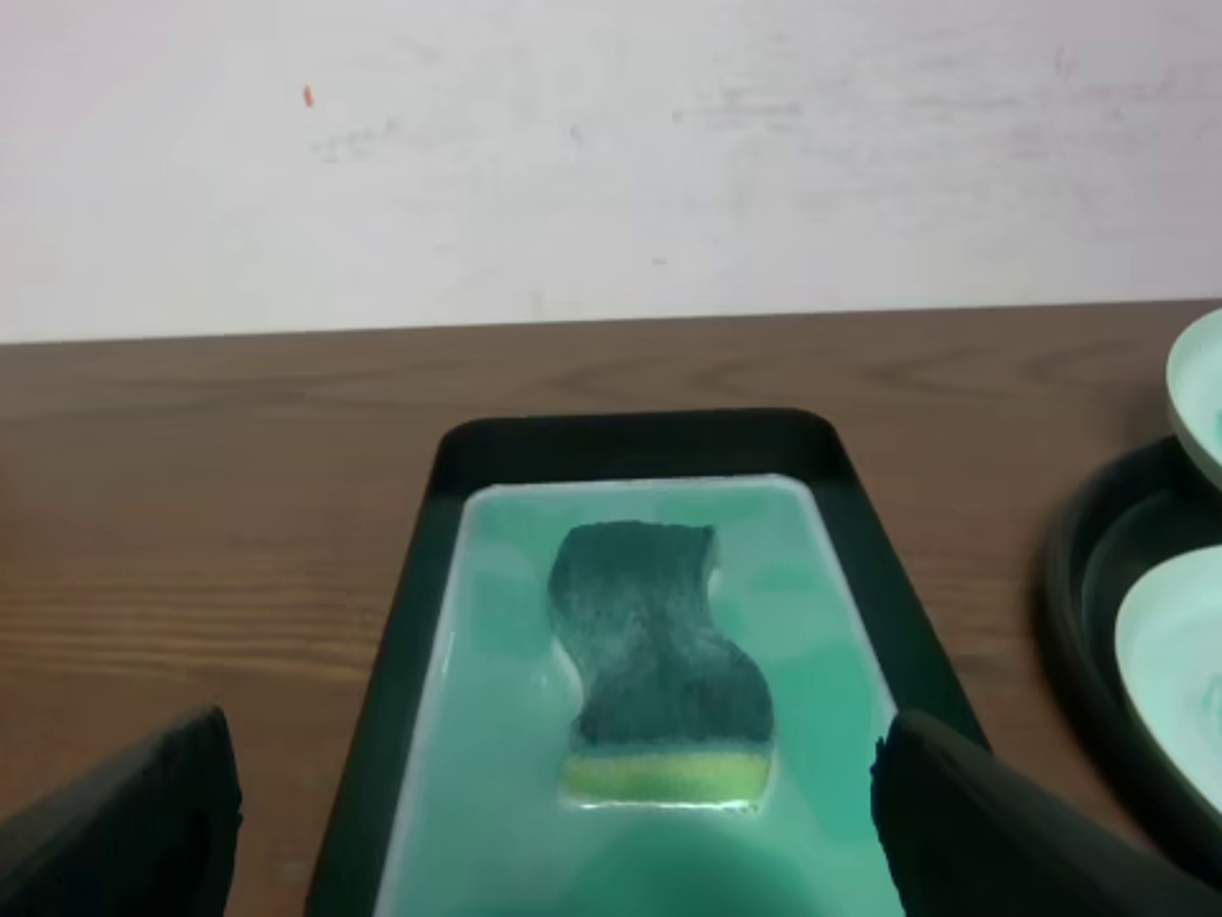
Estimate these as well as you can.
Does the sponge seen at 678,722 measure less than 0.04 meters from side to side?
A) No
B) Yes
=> A
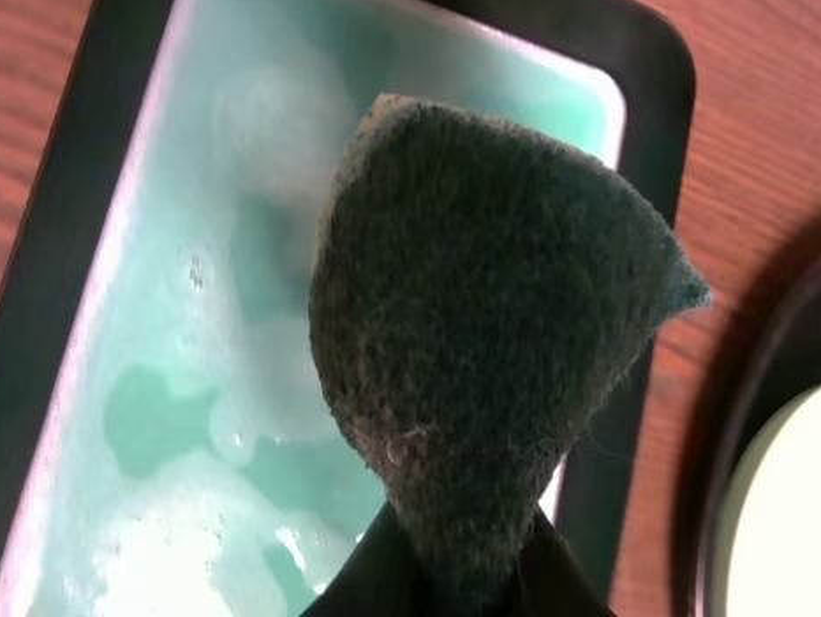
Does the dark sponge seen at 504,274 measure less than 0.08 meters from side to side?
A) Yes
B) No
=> A
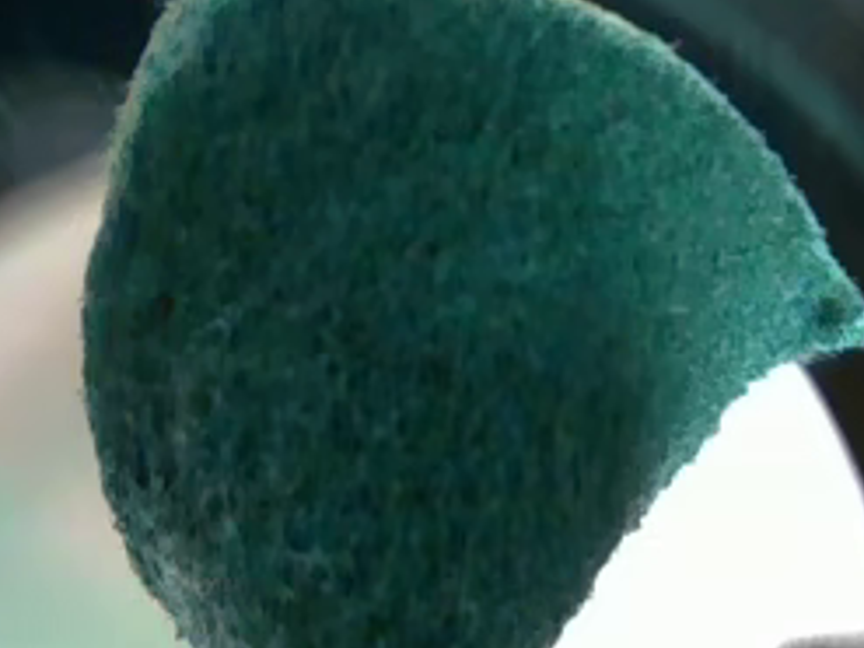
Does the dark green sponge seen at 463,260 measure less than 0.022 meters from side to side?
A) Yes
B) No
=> B
